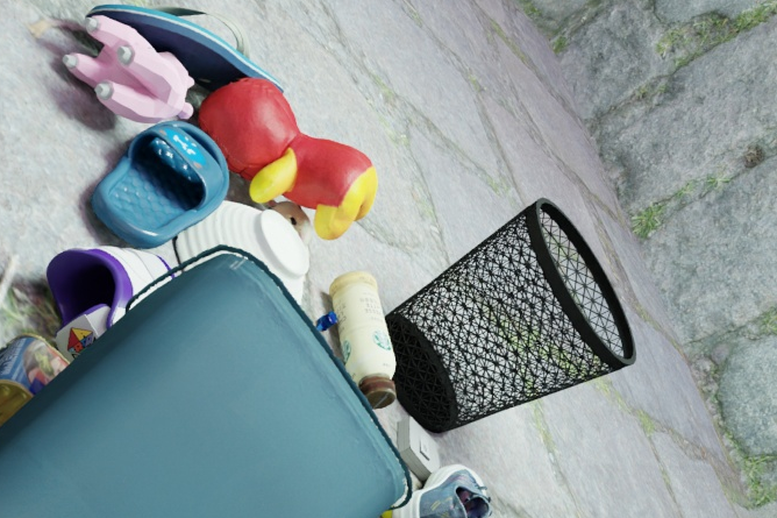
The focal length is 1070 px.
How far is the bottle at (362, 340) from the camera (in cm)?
120.1
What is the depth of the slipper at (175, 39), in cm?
114.4
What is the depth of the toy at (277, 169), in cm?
116.1
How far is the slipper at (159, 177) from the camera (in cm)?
99.9
